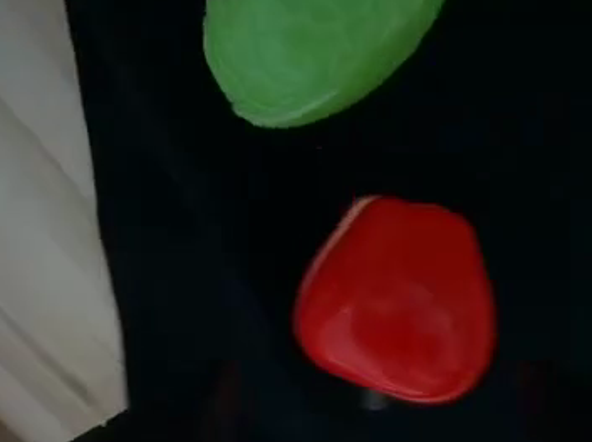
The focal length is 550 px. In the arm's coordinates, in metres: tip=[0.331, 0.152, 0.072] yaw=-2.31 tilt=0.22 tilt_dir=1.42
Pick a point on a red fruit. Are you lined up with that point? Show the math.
Red fruit: at (393, 303)
Spot straight below the gripper: (396, 313)
Error right in the picture ≈ -0.001 m
Error up in the picture ≈ 0.001 m
Picture right, in the arm's axes = (cos(yaw), sin(yaw)) = (cos(-2.31), sin(-2.31)) = (-0.674, -0.739)
Picture up, in the arm's axes = (-sin(yaw), cos(yaw)) = (0.739, -0.674)
Move = error right × picture right + error up × picture up = -0.001 × (-0.674, -0.739) + 0.001 × (0.739, -0.674) = (0.001, 0.000) m
Goal = tip + move = (0.331, 0.152) + (0.001, 0.000) = (0.332, 0.152) m
Length of the move = √(0.001² + 0.000²) = 0.001 m
Lined up (within 0.02 m)? 0.001 < 0.02, so yes
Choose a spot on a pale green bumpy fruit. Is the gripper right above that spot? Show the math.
Pale green bumpy fruit: at (304, 42)
Spot straight below the gripper: (396, 313)
Error right in the picture ≈ -0.021 m
Error up in the picture ≈ 0.062 m
Picture right, in the arm's axes = (cos(yaw), sin(yaw)) = (cos(-2.31), sin(-2.31)) = (-0.674, -0.739)
Picture up, in the arm's axes = (-sin(yaw), cos(yaw)) = (0.739, -0.674)
Move = error right × picture right + error up × picture up = -0.021 × (-0.674, -0.739) + 0.062 × (0.739, -0.674) = (0.060, -0.026) m
Goal = tip + move = (0.331, 0.152) + (0.060, -0.026) = (0.391, 0.126) m
Length of the move = √(0.060² + (-0.026)²) = 0.065 m
Lined up (within 0.02 m)? 0.065 ≥ 0.02, so no
